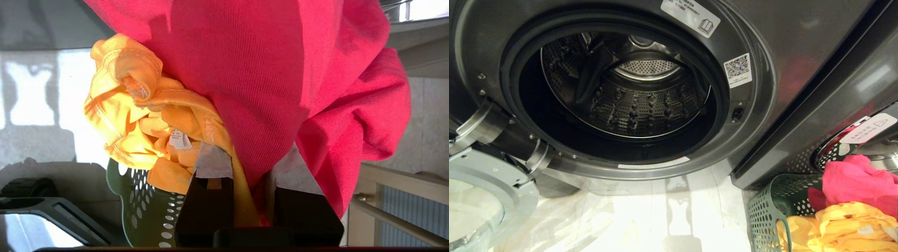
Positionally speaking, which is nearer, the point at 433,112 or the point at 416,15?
the point at 416,15

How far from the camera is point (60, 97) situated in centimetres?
58.2

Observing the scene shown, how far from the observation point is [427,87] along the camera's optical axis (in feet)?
2.681

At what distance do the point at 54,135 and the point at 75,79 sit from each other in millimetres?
153

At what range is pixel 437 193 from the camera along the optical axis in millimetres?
483

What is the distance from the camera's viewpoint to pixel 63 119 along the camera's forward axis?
0.583 metres

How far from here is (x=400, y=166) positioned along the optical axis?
0.796 m

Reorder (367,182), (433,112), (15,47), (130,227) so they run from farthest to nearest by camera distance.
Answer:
(433,112) → (367,182) → (15,47) → (130,227)

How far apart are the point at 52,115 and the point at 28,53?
0.167 m

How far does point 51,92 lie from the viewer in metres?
0.577

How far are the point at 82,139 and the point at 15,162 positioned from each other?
164 millimetres

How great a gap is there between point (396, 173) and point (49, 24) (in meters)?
0.862

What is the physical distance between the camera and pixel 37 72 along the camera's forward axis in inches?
22.50

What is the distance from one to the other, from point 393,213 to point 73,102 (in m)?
0.885

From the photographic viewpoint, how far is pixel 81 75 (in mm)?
591

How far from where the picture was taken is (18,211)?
0.347 m

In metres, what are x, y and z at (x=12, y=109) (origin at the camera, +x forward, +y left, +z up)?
(0.562, 0.532, 0.041)

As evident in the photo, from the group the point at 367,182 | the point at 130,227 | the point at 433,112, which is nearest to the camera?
the point at 130,227

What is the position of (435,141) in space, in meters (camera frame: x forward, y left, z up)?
(0.831, -0.778, -0.059)

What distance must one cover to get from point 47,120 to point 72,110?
67 mm

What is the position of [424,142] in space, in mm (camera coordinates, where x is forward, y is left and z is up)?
(820, -729, -62)

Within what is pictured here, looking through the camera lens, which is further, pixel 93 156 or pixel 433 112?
pixel 433 112

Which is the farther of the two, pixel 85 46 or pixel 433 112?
pixel 433 112
